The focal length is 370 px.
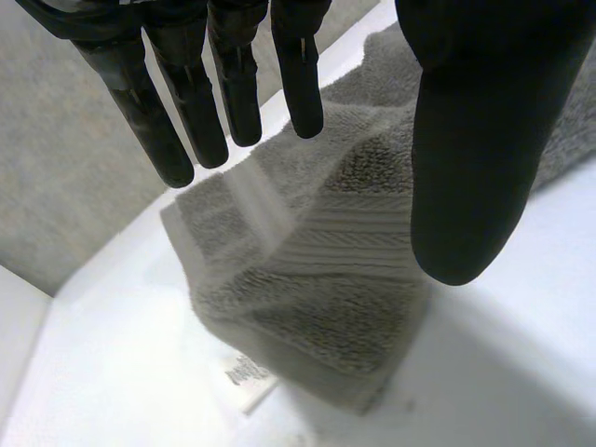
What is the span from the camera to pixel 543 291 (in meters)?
0.188

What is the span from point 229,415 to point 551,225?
0.731 feet

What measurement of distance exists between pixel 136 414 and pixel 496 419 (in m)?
0.237

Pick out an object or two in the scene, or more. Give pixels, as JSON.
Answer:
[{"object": "white label", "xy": [247, 378]}]

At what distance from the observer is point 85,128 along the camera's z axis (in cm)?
57.3

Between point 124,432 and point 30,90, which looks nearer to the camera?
point 124,432

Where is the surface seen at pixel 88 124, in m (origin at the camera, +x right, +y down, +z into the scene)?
(-0.333, -0.162, 0.573)

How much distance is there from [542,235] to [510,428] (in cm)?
10.9

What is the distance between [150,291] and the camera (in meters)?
0.387

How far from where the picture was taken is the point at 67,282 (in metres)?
0.614

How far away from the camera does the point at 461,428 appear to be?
16.4cm

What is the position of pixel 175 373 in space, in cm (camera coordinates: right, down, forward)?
(-9.2, 11.0, 27.2)

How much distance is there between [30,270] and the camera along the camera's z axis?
1.959 feet

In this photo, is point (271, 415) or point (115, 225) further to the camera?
point (115, 225)

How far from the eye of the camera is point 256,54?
0.648 m

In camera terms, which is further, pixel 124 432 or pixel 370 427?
pixel 124 432

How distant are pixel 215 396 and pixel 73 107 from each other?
1.718 feet

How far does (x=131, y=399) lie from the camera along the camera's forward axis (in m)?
0.280
